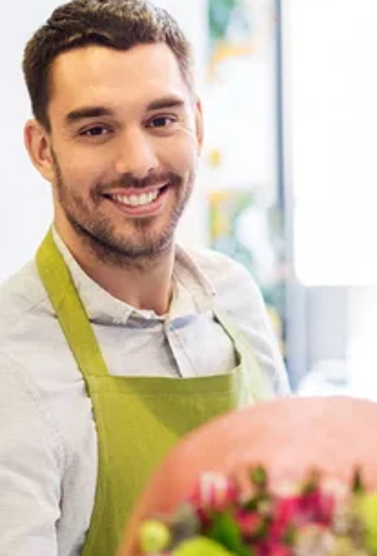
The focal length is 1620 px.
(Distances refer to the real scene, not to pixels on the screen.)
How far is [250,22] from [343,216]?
493mm

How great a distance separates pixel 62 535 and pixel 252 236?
2018mm

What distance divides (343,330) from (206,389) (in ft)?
6.09

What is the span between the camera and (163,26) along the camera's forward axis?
1785mm

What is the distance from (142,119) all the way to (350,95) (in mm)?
2036

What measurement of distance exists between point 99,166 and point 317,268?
202 cm

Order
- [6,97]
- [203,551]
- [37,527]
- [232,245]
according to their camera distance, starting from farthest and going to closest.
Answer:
[232,245]
[6,97]
[37,527]
[203,551]

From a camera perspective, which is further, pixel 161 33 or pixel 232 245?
pixel 232 245

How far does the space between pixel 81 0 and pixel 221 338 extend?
0.44 metres

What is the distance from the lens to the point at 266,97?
3779mm

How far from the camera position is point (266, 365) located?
2043 millimetres

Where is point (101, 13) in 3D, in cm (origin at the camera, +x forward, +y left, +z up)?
(177, 9, 29)

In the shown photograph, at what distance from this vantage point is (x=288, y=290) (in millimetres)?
3702

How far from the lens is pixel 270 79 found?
3.78 m

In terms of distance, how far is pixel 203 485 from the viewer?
1.04m

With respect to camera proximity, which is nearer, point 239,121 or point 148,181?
point 148,181

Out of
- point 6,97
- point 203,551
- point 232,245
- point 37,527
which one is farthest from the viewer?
point 232,245

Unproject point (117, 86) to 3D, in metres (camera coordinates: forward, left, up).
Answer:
(1.72, 0.08, 0.20)

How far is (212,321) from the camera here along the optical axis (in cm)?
197

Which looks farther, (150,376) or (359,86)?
(359,86)

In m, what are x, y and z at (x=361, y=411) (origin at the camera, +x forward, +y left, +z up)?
(1.15, -0.12, -0.09)

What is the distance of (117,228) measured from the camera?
1.76 meters

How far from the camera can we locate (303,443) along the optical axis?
1120 mm
